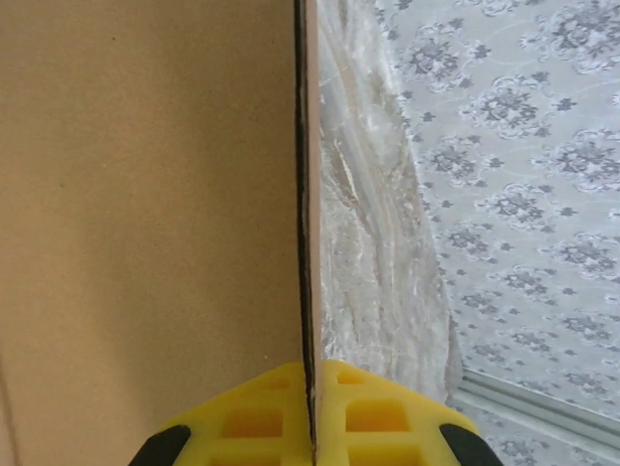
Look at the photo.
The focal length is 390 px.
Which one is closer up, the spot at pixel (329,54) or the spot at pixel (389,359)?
The nearer one is the spot at pixel (329,54).
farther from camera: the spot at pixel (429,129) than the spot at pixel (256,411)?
yes
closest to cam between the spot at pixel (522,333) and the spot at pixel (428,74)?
It's the spot at pixel (428,74).
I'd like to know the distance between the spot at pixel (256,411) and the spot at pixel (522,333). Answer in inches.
I'd say 22.8 in.
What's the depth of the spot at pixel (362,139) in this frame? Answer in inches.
The camera is 14.6 in from the spot at pixel (362,139).
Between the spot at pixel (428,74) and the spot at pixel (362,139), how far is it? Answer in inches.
Looks like 4.2 in.
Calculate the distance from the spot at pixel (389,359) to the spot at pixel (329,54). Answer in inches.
Somewhere around 13.1 in.
